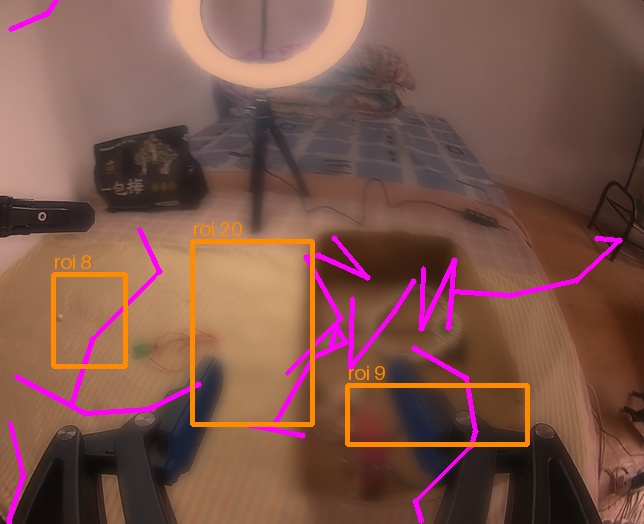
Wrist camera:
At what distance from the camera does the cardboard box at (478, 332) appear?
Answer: 25.5 cm
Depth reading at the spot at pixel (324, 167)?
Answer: 66.5 cm
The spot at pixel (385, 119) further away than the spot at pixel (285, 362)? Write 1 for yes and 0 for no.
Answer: 1
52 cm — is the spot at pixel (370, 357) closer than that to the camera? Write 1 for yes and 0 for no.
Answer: 1
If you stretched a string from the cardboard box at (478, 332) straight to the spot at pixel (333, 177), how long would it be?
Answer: 42.2 cm
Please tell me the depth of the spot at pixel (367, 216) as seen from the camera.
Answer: 46.7 cm
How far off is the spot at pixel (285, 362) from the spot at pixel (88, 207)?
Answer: 21.4 cm
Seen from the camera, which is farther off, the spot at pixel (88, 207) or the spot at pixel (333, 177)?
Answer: the spot at pixel (333, 177)
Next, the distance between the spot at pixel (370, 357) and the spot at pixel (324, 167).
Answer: 50.8 cm
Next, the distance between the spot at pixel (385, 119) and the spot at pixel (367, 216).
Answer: 77.4 cm
